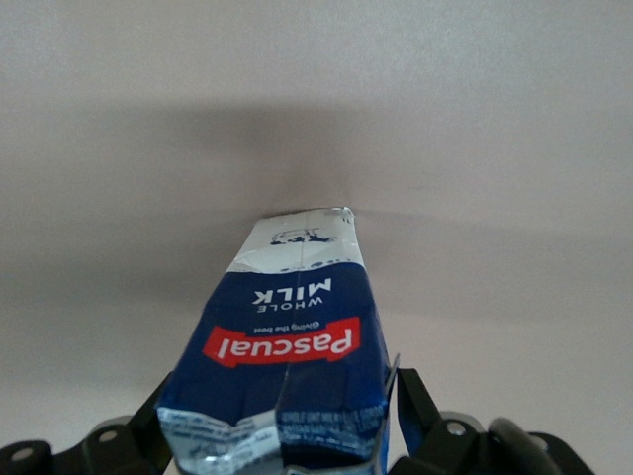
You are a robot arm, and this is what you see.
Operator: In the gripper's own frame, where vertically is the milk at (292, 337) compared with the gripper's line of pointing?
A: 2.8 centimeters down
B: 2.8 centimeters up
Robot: B
